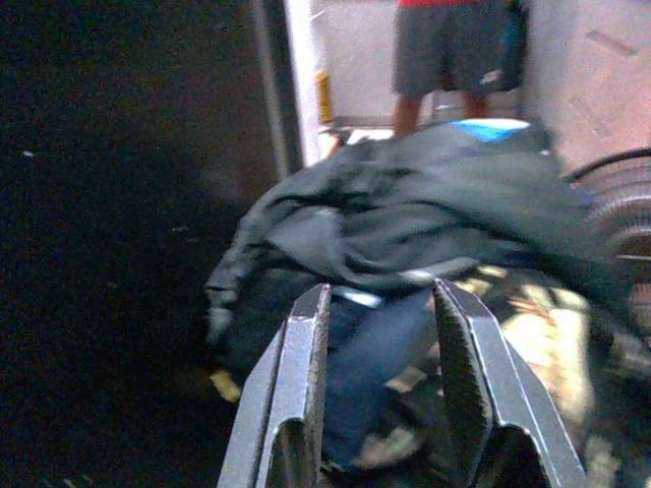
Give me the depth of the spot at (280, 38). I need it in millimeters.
Roughly 1076 millimeters.
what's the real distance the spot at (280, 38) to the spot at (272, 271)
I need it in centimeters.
Roughly 95.8 centimeters.
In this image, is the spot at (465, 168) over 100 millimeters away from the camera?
Yes.
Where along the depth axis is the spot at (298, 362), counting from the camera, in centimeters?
Roughly 7.8 centimeters.
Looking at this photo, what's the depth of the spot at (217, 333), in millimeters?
Roughly 350 millimeters.
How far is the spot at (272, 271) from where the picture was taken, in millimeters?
Roughly 295 millimeters.
